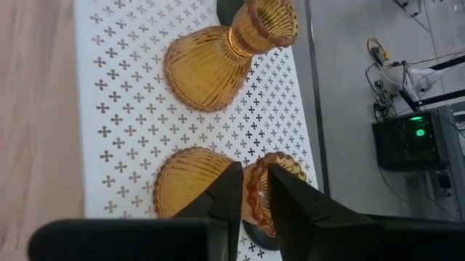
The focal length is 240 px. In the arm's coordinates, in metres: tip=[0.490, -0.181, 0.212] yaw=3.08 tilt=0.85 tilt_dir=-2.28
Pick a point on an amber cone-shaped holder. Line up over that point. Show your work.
Amber cone-shaped holder: pixel (208, 55)
Where the gripper would land: (196, 180)
Gap right in the image ≈ -0.003 m
Gap up in the image ≈ 0.085 m
Image right, in the arm's axes = (cos(yaw), sin(yaw)) = (cos(3.08), sin(3.08)) = (-0.998, 0.062)
Image up, in the arm's axes = (-sin(yaw), cos(yaw)) = (-0.062, -0.998)
Move = gap right · image right + gap up · image up = -0.003 · (-0.998, 0.062) + 0.085 · (-0.062, -0.998) = (-0.002, -0.085) m
Goal = tip + move = (0.490, -0.181) + (-0.002, -0.085) = (0.488, -0.266) m
Length of the move = √((-0.002)² + (-0.085)²) = 0.085 m
Lined up already (within 0.02 m)? 0.085 ≥ 0.02, so no
